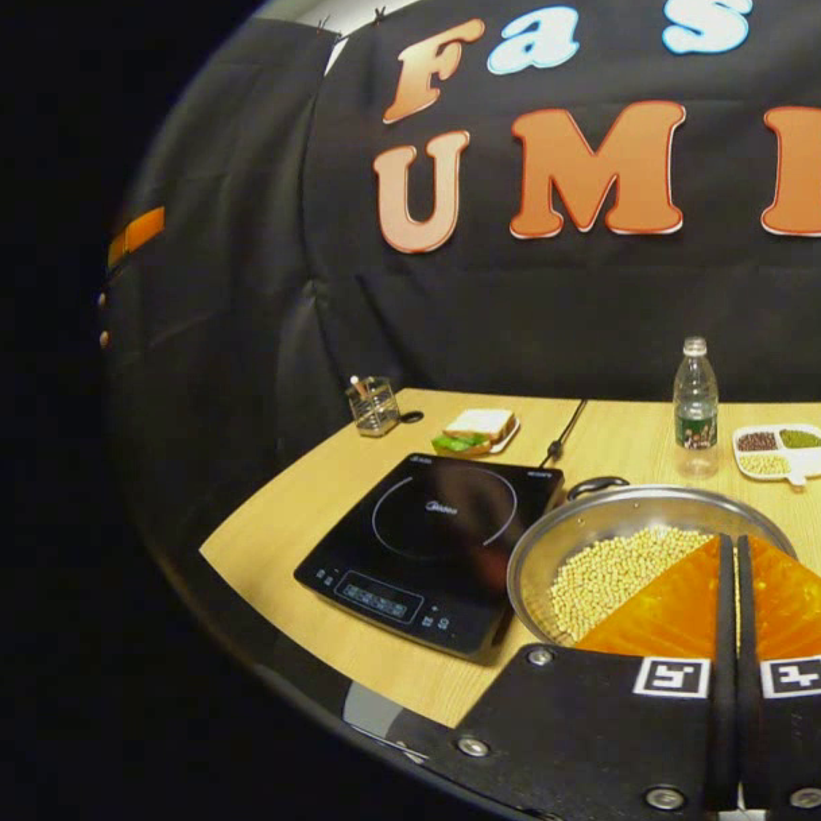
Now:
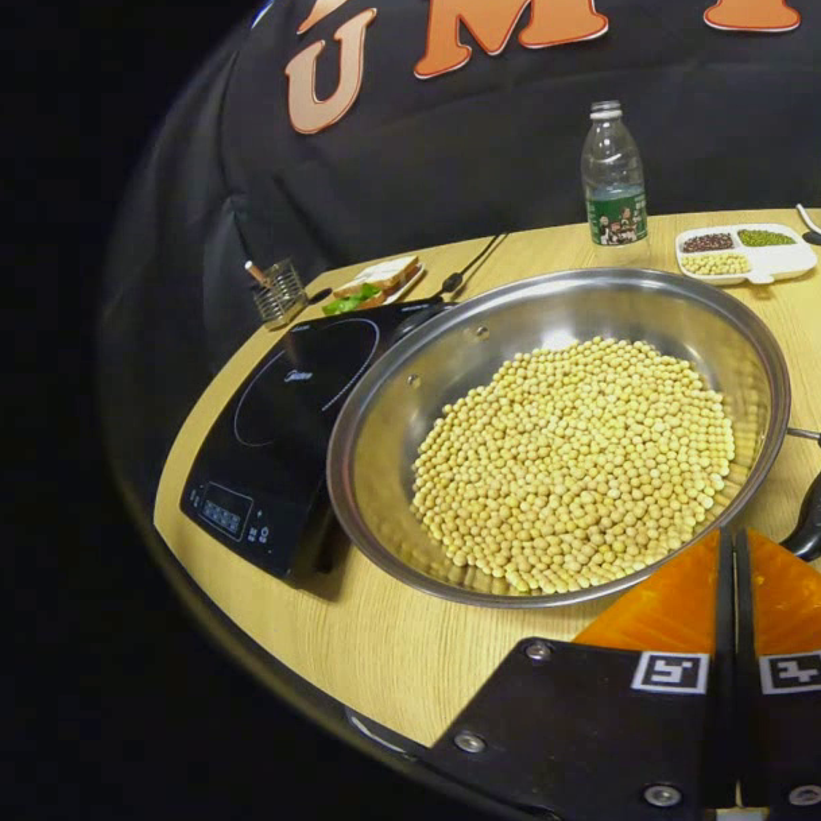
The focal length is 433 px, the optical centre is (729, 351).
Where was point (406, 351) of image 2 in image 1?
[552, 521]
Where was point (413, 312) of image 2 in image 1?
[539, 479]
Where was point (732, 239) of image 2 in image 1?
[776, 439]
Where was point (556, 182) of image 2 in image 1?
[631, 364]
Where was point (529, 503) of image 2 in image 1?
hidden
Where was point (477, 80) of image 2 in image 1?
[567, 252]
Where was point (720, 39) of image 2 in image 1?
[773, 243]
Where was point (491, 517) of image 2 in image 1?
hidden
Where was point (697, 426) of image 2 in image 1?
hidden
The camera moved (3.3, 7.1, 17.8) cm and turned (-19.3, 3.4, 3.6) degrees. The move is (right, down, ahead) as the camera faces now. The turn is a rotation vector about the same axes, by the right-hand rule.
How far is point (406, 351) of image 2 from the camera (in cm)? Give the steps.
In image 1: (552, 521)
Lens distortion: too large to triangulate
Estimated depth ≈ 24.2 cm
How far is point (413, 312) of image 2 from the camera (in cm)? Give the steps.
In image 1: (539, 479)
Lens distortion: too large to triangulate
Estimated depth ≈ 32.3 cm
